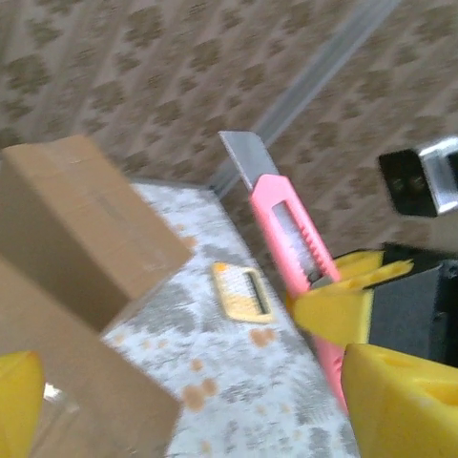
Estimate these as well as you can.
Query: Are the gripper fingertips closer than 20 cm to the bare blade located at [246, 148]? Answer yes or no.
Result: Yes.
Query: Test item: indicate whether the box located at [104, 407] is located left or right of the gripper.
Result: left
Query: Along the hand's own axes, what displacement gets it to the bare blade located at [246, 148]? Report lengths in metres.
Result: right 0.031; up 0.025; forward 0.123
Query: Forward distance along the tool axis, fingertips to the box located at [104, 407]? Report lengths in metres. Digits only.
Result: 0.139
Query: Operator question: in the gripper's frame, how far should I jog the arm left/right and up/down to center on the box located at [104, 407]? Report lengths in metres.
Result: left 0.066; down 0.192
